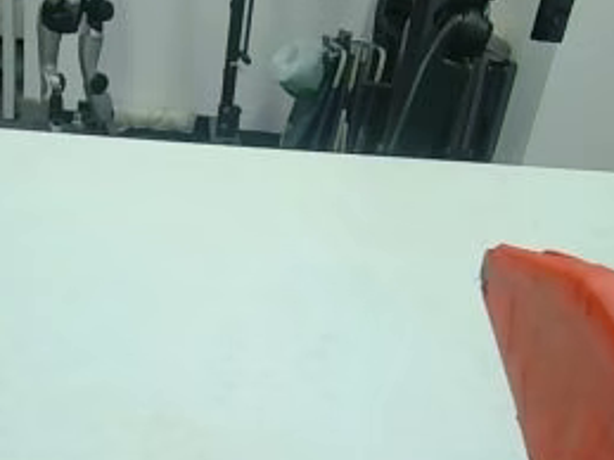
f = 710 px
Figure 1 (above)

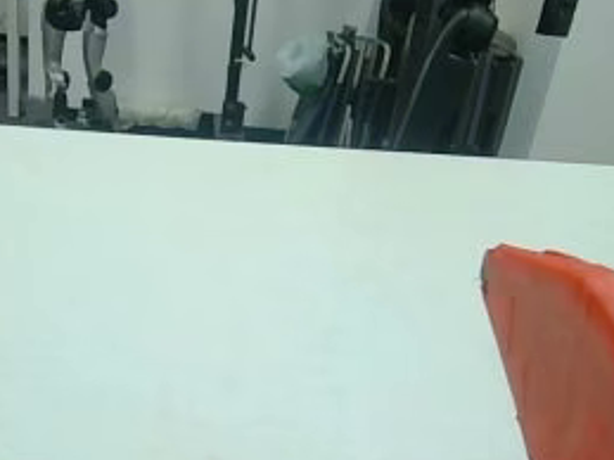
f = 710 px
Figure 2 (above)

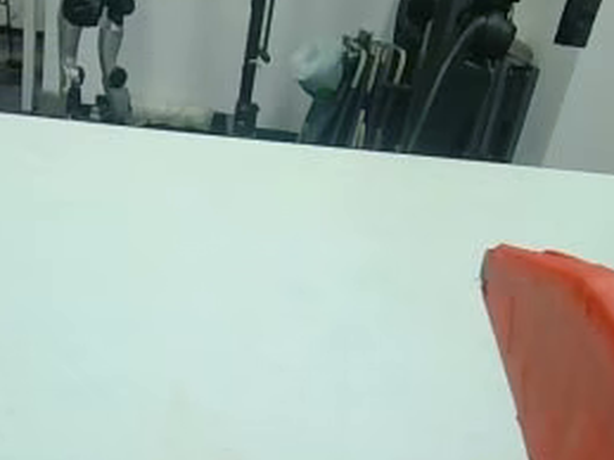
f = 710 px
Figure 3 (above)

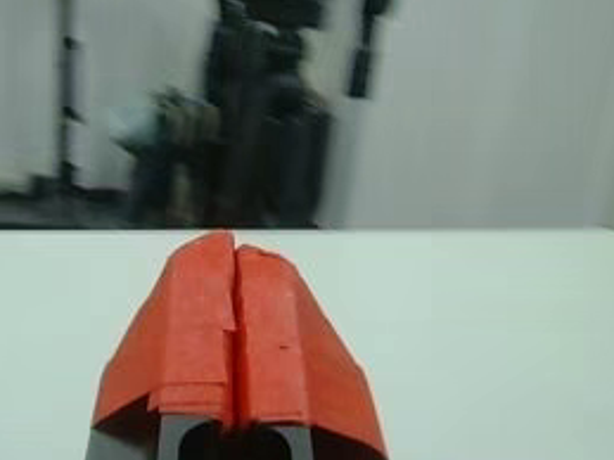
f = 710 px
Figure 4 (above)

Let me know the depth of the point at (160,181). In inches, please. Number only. 107.1
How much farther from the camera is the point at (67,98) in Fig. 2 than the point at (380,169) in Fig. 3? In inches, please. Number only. 82.4
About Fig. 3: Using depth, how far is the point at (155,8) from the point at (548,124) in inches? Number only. 68.6
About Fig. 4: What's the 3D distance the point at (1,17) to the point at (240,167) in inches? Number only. 55.2
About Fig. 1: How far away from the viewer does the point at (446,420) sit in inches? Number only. 10.9
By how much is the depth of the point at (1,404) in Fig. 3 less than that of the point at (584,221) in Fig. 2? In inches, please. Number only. 12.6
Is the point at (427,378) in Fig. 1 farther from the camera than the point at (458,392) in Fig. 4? no
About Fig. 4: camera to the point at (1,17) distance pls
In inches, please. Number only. 115.0
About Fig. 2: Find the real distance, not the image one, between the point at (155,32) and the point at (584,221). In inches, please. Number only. 107.7
